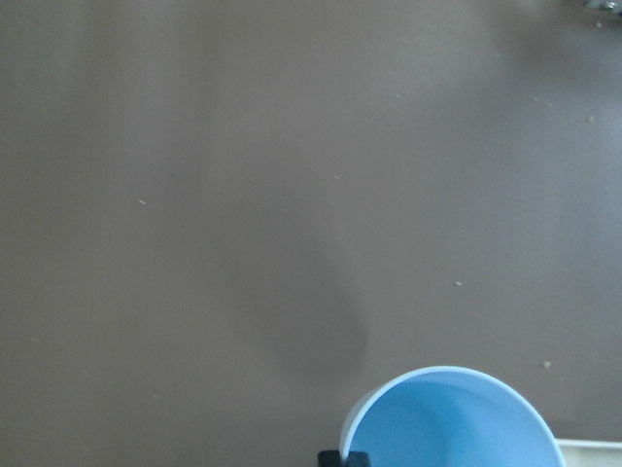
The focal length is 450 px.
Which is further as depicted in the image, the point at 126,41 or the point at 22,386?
the point at 126,41

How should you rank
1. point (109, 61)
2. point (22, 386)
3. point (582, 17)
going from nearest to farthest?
point (22, 386) < point (109, 61) < point (582, 17)

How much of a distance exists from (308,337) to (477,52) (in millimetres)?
223

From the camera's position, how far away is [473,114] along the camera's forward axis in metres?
0.305

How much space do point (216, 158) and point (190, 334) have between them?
0.346 feet

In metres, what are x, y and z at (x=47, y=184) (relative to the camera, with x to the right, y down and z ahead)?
(-0.150, -0.029, 0.256)

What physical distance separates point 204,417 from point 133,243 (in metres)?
0.108

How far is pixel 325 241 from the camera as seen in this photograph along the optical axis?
280 mm

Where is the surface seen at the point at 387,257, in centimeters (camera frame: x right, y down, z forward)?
(4.8, 1.3, 28.7)

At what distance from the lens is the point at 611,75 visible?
327 mm

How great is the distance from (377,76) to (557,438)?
266 mm

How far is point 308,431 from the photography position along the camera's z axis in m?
0.269

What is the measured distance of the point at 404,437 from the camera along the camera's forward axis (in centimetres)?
23.9

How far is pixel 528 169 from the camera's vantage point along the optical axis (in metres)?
0.309

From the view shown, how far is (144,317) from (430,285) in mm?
175

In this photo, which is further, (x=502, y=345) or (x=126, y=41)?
(x=502, y=345)

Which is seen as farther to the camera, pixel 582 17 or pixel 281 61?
pixel 582 17

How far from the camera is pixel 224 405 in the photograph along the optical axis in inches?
10.32

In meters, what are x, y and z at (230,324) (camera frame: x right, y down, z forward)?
(-0.048, 0.052, 0.267)

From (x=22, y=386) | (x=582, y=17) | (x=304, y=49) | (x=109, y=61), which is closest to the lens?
(x=22, y=386)

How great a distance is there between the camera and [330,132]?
0.941 ft

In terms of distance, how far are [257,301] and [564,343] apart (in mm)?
207

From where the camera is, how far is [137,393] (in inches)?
10.03
